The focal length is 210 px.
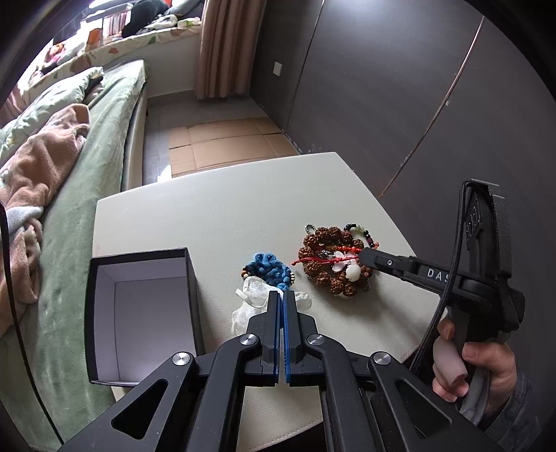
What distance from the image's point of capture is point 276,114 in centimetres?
121.4

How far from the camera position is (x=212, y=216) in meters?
0.263

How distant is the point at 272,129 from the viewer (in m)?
1.214

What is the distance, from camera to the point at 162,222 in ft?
0.799

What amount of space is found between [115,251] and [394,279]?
0.370 meters

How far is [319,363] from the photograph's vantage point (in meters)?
0.069

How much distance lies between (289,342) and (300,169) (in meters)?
0.314

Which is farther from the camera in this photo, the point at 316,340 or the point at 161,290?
the point at 161,290

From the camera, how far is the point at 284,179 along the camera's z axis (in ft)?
1.063

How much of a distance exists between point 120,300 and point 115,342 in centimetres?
4.7

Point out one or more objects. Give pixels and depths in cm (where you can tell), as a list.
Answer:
- blue braided bracelet (270, 271)
- white plastic bag (255, 303)
- open black box (139, 313): 17.7 cm
- desk (215, 216): 26.5 cm
- bed (73, 176)
- small metal chain (309, 228)

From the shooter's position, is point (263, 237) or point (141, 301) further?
point (263, 237)

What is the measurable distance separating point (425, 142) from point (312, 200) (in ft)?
1.598

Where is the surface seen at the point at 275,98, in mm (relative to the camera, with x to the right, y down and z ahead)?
(-30, -929, 1168)

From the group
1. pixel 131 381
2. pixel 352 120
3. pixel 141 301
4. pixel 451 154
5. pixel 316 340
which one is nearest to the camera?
pixel 316 340

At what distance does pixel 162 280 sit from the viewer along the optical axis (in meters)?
0.201

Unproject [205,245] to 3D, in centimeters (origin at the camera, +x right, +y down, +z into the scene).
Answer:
(-8.7, 0.5, 24.1)

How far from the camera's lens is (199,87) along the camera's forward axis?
114.5 centimetres
